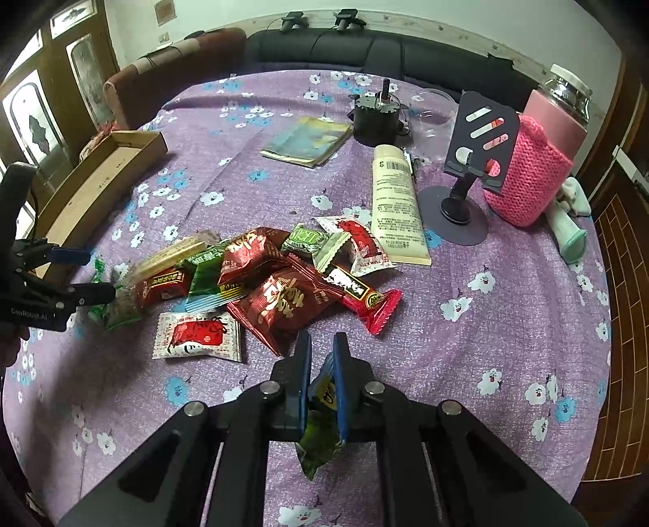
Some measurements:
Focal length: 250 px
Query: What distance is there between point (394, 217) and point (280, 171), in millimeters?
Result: About 141mm.
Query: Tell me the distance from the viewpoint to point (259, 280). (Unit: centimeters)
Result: Approximately 16.2cm.
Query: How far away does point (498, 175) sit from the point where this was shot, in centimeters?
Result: It's roughly 16.1cm from the lens.
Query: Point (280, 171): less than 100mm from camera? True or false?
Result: false
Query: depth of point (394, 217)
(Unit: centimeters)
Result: Close to 19.6cm.
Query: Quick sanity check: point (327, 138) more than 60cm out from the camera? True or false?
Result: false
